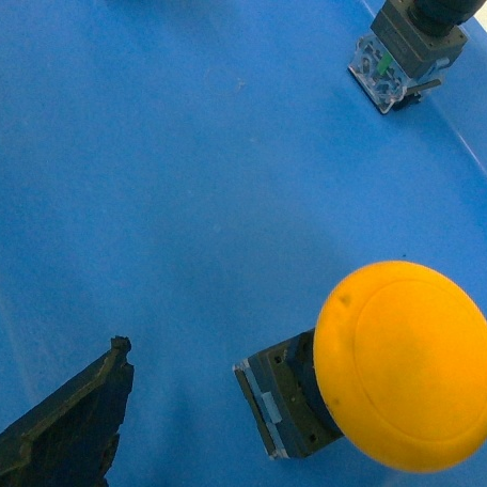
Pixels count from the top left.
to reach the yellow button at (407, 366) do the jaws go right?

yes

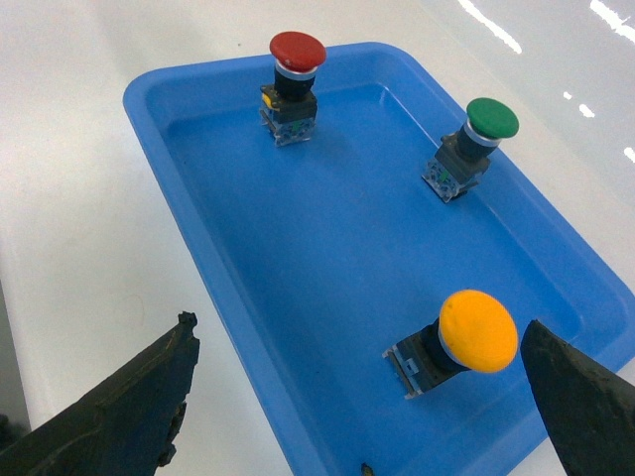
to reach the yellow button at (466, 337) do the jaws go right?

yes

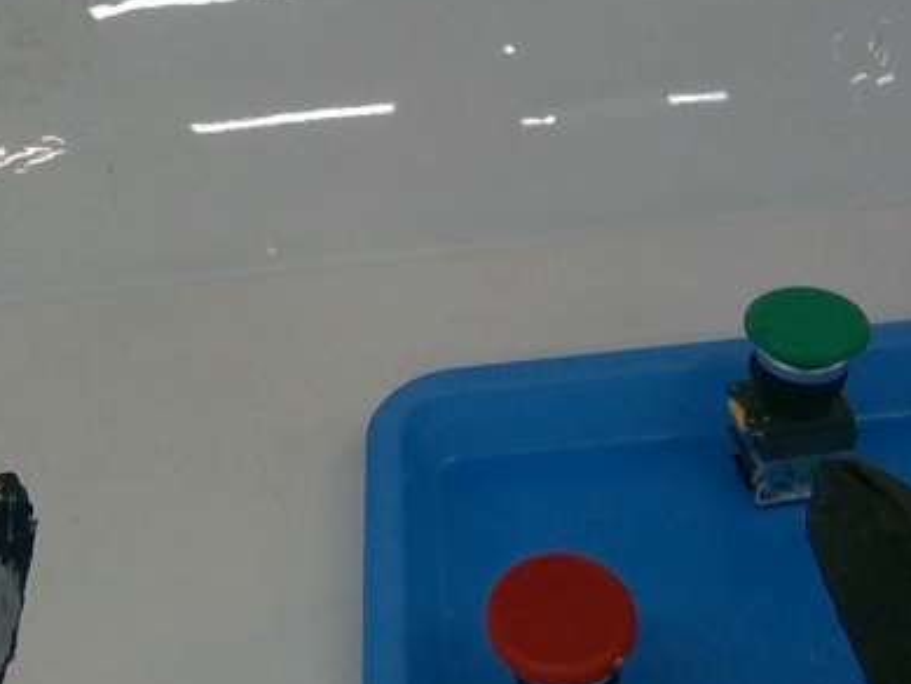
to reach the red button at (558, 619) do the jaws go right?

yes

